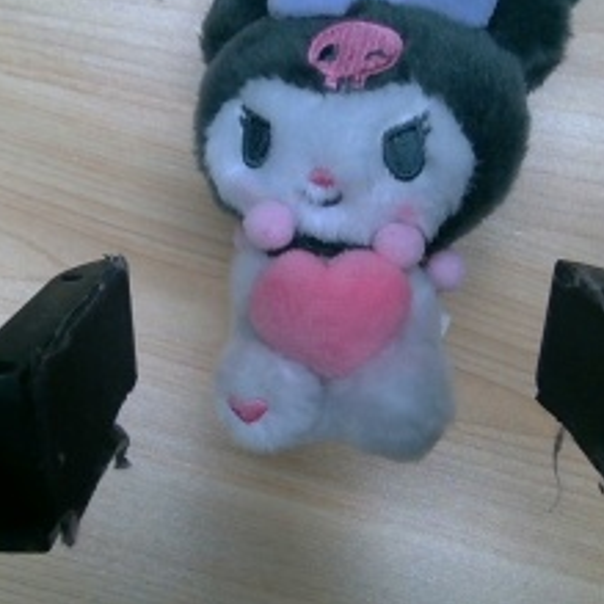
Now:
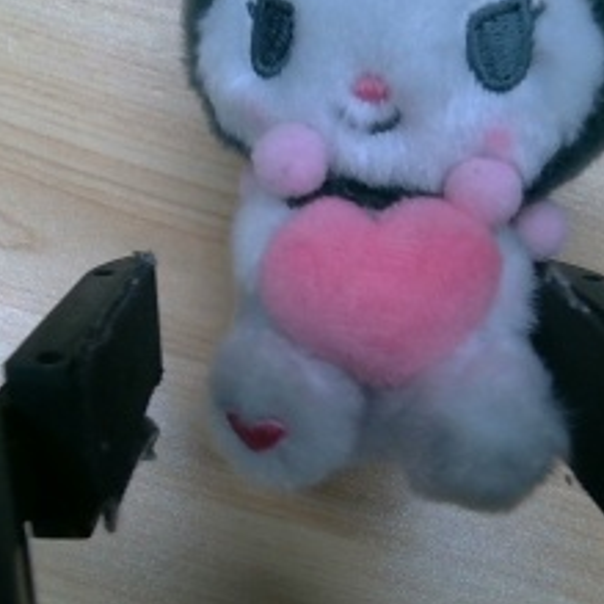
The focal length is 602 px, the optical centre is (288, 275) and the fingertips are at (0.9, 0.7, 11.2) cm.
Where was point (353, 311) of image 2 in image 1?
[310, 326]
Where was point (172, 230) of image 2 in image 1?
[182, 269]
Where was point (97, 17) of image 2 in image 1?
[126, 110]
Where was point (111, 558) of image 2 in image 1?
[131, 524]
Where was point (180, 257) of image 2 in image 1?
[188, 289]
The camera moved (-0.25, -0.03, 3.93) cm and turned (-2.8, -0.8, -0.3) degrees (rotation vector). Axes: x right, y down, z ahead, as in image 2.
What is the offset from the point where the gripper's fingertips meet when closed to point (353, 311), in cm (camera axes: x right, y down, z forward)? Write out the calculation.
Same point in image 1: (310, 326)
Lens distortion: small
With the camera's turn undone = (310, 326) rotated by (2.8, 0.8, 0.3) degrees = (318, 297)
Disparity in x = 318 − 353 = -35 px
Pixels from centre = 318 − 288 = 30 px
Depth = (focal length × move right − pixels from centre × move ahead) / disparity = (602 × (-0.25) − 30 × 3.93) / (-35) = (-150.5 − 117.9) / (-35) = -268.4 / (-35) = 7.7 cm
Right of the camera = (x − centre x) × depth / focal length = (353 − 288) × 7.7 / 602 = 0.8 cm
Down from the camera = (y − centre y) × depth / focal length = (311 − 275) × 7.7 / 602 = 0.5 cm
Offset = (right, down, depth) − fingertips = (0.8, 0.5, 7.7) − (0.9, 0.7, 11.2) = (-0.1, -0.2, -3.5) cm
Would the fingertips close on that exact spot? maybe
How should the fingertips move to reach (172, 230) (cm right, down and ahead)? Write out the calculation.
Same point in image 1: (182, 269)
Lens distortion: small
With the camera's turn undone = (182, 269) rotated by (2.8, 0.8, 0.3) degrees = (191, 239)
Disparity in x = 191 − 172 = 19 px
Pixels from centre = 191 − 288 = -97 px
Depth = (focal length × move right − pixels from centre × move ahead) / disparity = (602 × (-0.25) − (-97) × 3.93) / 19 = (-150.5 − (-381.21)) / 19 = 230.71 / 19 = 12.1 cm
Right of the camera = (x − centre x) × depth / focal length = (172 − 288) × 12.1 / 602 = -2.3 cm
Down from the camera = (y − centre y) × depth / focal length = (230 − 275) × 12.1 / 602 = -0.9 cm
Offset = (right, down, depth) − fingertips = (-2.3, -0.9, 12.1) − (0.9, 0.7, 11.2) = (-3.2, -1.6, 0.9) cm
Would the fingertips close on that exact spot? maybe
